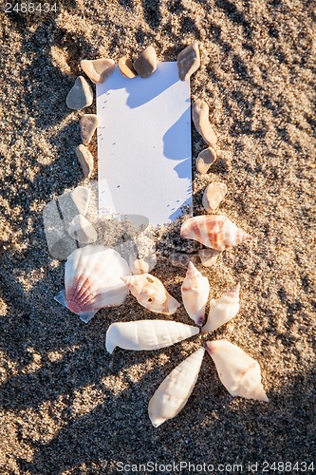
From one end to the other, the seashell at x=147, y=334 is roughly 0.050 m.
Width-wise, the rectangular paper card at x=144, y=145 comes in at 0.051 m.
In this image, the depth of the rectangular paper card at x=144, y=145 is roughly 0.376 m.
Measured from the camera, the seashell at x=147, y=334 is 0.360 m away.
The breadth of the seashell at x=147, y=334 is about 0.015 m.
